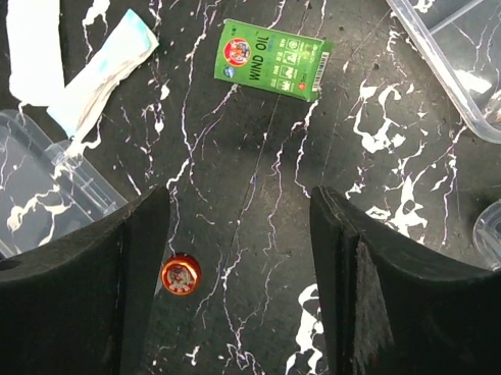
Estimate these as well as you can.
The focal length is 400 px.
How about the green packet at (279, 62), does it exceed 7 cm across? no
